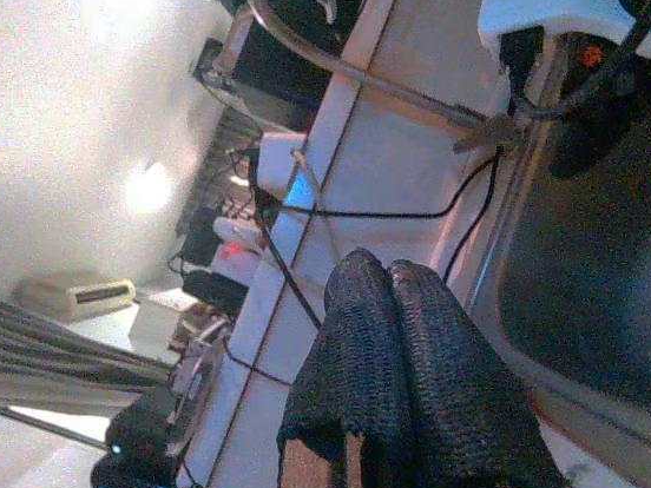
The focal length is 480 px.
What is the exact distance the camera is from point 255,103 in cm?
75.0

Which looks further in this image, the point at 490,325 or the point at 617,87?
the point at 490,325

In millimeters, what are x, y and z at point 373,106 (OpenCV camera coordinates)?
(60, -171, 591)

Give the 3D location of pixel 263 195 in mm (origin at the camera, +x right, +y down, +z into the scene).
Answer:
(-75, -60, 588)

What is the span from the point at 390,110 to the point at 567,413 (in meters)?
0.409

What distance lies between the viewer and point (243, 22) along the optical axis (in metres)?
0.663

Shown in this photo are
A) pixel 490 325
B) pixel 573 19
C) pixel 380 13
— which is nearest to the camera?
pixel 573 19

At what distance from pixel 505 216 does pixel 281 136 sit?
27.5cm

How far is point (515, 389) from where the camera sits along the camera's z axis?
0.208 feet

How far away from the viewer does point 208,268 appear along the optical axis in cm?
64.6

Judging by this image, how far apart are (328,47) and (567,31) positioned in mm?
408

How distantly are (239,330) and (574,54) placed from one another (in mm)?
447

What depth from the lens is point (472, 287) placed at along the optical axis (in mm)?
535

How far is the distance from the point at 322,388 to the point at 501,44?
262 mm

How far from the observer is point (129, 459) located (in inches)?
24.99

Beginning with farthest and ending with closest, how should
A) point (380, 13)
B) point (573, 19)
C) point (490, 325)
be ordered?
point (380, 13) → point (490, 325) → point (573, 19)

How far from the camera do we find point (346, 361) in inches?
2.56

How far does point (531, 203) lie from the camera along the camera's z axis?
50.9 centimetres

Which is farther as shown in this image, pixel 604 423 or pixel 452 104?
pixel 452 104

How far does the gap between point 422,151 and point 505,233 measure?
0.501 feet

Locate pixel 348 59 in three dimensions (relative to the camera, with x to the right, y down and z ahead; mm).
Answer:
(28, -224, 575)

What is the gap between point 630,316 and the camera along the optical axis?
479mm

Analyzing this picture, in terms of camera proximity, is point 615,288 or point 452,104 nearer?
point 615,288
